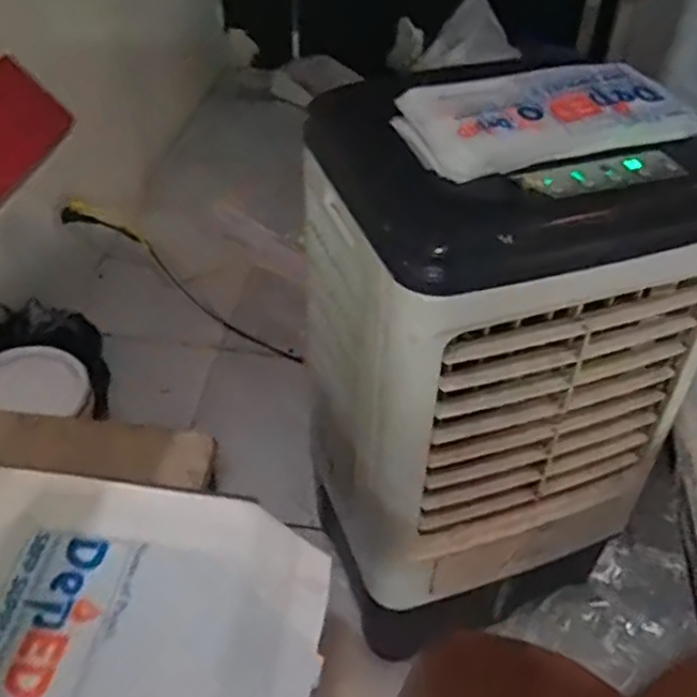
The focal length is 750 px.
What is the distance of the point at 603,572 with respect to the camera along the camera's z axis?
4.025 ft

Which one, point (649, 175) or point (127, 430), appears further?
point (127, 430)

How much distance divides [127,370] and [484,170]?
1.001 metres

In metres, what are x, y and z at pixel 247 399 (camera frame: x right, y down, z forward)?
(-0.188, 0.094, 1.412)

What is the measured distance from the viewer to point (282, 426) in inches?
55.07

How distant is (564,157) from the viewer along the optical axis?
65.7 centimetres

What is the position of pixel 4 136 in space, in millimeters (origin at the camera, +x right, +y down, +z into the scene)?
(-179, -111, 383)

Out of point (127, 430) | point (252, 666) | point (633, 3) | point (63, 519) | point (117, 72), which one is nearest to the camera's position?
point (252, 666)

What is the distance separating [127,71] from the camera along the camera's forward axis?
172.1cm

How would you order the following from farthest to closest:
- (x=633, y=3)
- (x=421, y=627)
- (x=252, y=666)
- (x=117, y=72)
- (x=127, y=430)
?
1. (x=117, y=72)
2. (x=633, y=3)
3. (x=421, y=627)
4. (x=127, y=430)
5. (x=252, y=666)

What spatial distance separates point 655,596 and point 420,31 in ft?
5.777

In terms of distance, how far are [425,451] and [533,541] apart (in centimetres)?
28.5

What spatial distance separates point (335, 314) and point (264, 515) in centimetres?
25.3

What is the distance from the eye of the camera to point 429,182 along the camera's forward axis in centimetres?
63.6

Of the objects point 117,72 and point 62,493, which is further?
point 117,72

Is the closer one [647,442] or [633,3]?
[647,442]

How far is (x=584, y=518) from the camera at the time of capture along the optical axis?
0.986 m

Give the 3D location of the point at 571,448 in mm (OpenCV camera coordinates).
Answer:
(255, 112, 860)

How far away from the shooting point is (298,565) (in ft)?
2.127

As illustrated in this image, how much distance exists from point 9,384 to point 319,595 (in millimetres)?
755

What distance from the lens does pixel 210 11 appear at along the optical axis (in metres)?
2.180

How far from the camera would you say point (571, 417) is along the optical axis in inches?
32.20

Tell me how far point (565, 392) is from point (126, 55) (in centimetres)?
139.3
